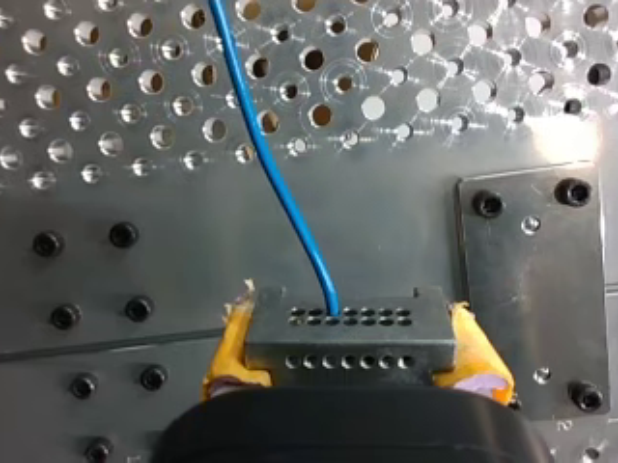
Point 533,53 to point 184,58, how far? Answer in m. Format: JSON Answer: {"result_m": 0.126}
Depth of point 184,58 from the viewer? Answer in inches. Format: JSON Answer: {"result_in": 8.6}
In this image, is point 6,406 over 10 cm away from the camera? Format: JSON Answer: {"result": true}
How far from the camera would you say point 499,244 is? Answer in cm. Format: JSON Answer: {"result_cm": 21.4}
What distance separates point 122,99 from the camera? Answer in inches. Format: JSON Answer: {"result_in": 8.8}
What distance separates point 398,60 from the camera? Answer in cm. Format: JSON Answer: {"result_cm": 21.0}
